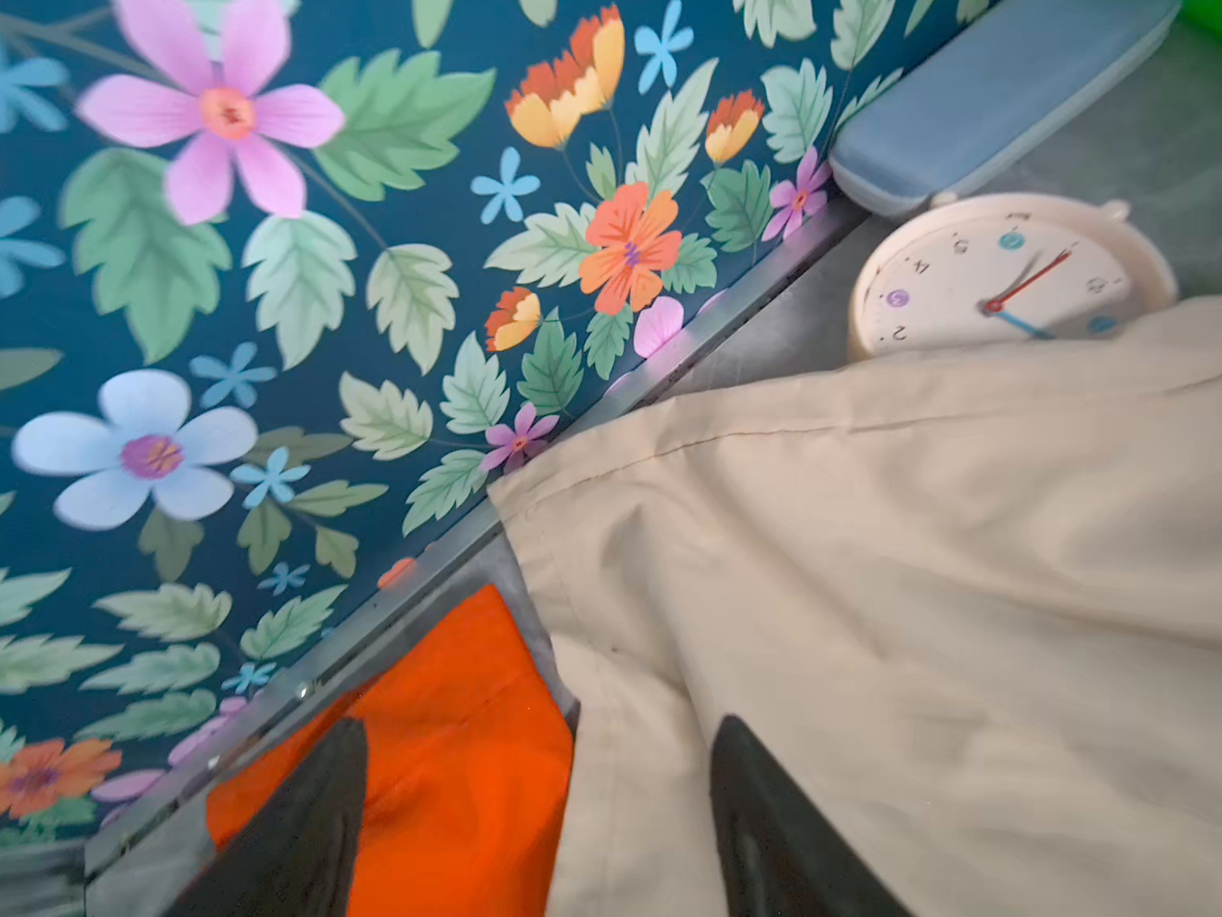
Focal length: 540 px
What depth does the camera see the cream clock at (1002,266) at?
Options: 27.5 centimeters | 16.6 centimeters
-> 27.5 centimeters
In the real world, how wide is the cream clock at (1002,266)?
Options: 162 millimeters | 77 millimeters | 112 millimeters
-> 77 millimeters
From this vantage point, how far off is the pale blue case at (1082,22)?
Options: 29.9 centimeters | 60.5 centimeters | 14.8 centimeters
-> 29.9 centimeters
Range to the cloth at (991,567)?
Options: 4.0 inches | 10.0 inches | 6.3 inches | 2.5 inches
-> 10.0 inches
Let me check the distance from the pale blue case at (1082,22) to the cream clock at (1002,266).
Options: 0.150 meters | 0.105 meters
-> 0.150 meters
